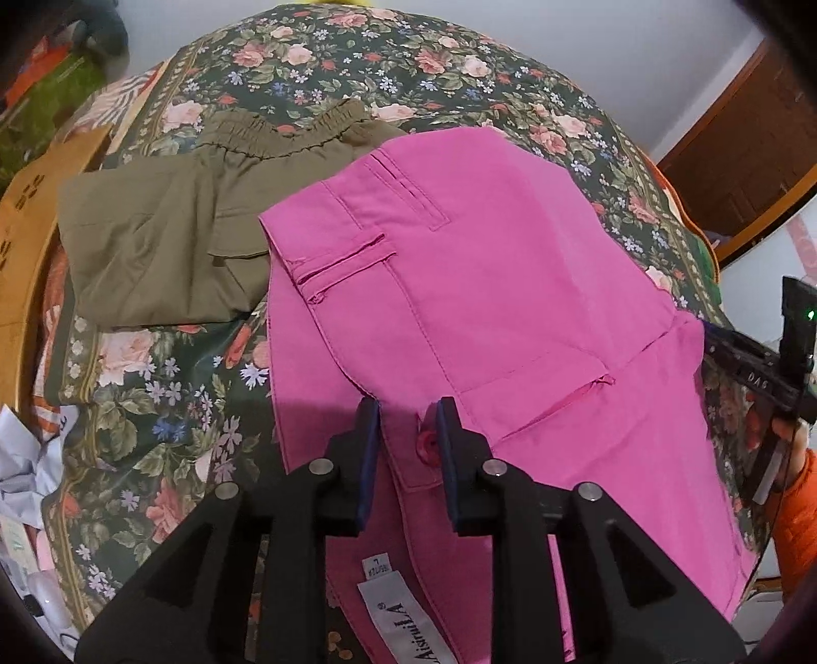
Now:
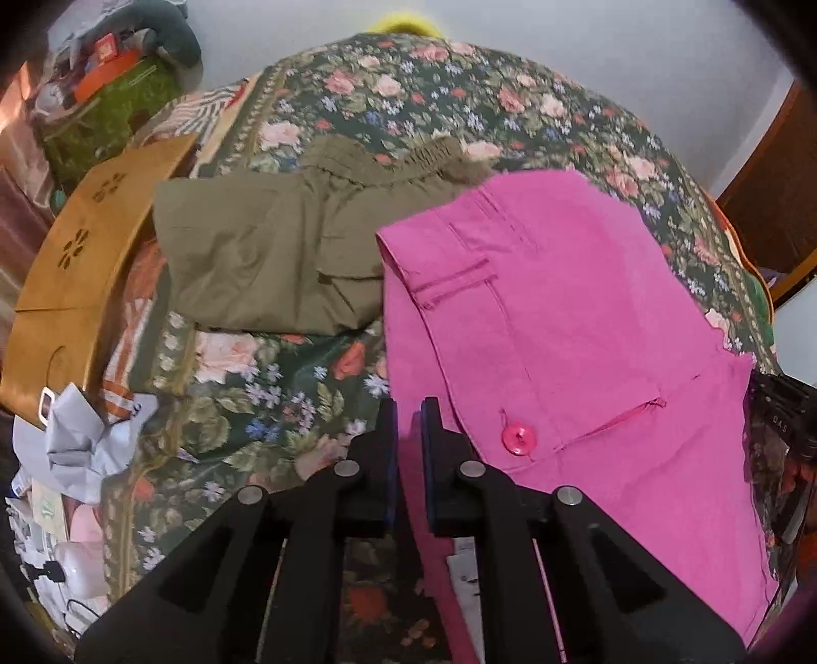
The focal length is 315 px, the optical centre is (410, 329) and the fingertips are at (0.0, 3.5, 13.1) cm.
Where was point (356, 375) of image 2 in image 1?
[238, 363]
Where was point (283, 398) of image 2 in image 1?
[184, 393]
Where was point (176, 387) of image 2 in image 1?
[83, 394]
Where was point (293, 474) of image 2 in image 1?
[194, 476]
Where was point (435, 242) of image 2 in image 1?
[323, 221]
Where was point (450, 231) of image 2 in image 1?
[341, 206]
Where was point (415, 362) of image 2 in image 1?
[301, 356]
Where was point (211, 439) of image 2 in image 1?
[122, 444]
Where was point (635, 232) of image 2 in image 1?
[561, 190]
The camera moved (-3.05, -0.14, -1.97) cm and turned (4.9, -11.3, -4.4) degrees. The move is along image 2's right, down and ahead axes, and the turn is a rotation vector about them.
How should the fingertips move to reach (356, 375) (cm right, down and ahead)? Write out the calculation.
Match in image 1: (238, 363)
Lens distortion: too large to triangulate
Depth by eye ≈ 18.5 cm
Right of the camera = (x - centre x) * depth / focal length = (356 - 410) * 18.5 / 315 = -3.2 cm
Down from the camera = (y - centre y) * depth / focal length = (375 - 329) * 18.5 / 315 = 2.7 cm
Offset = (right, down, depth) - fingertips = (-3.2, 2.7, 18.5) - (0.0, 3.5, 13.1) = (-3.2, -0.8, 5.4) cm
Between the fingers? no
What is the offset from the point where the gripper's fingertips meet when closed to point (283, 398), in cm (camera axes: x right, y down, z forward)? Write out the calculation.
Match in image 1: (184, 393)
Lens distortion: too large to triangulate
Depth by eye ≈ 22.6 cm
Right of the camera ≈ -9.9 cm
Down from the camera ≈ 5.4 cm
Offset = (right, down, depth) - fingertips = (-9.9, 5.4, 22.6) - (0.0, 3.5, 13.1) = (-9.9, 1.9, 9.5) cm
Between the fingers? no
